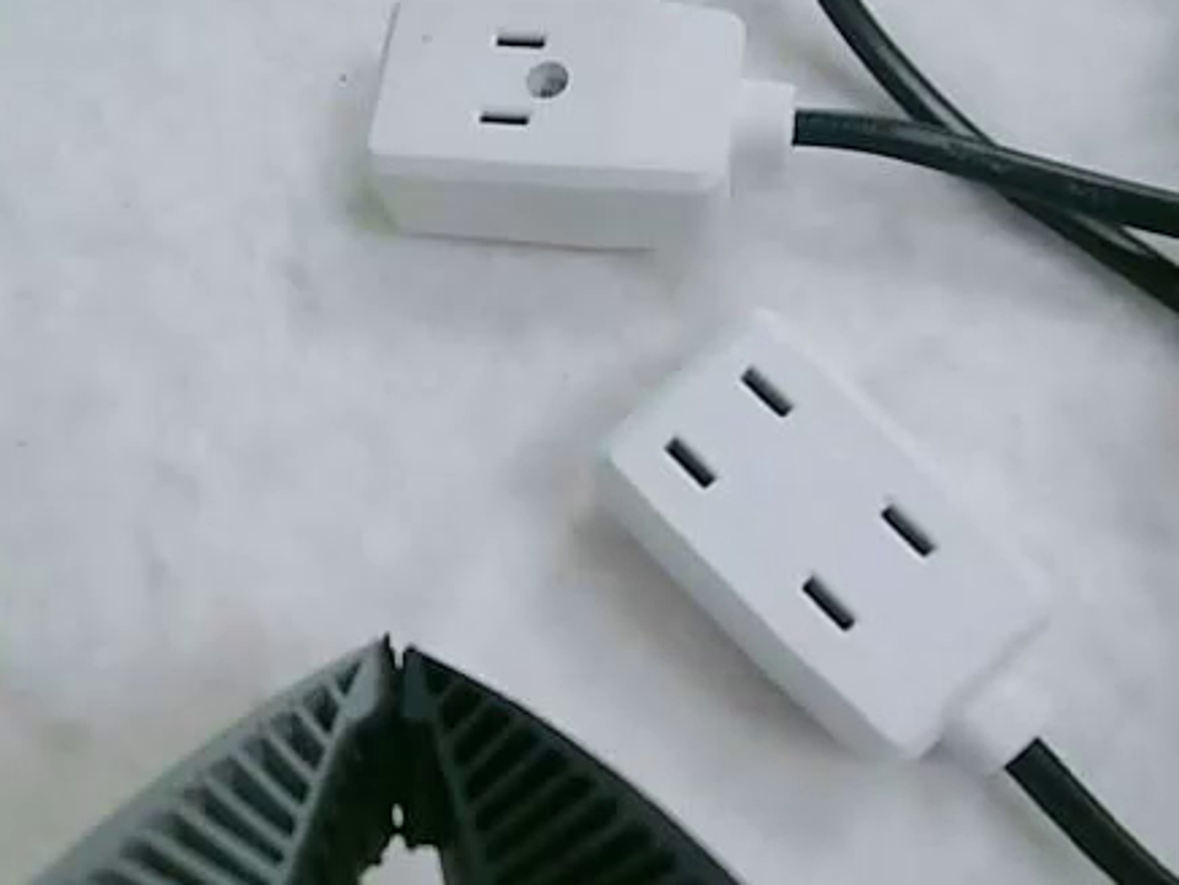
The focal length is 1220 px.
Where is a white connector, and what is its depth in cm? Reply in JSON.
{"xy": [755, 477], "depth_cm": 16.2}
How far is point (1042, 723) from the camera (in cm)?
14.9
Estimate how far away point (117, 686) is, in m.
0.188
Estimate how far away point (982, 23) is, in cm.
18.7
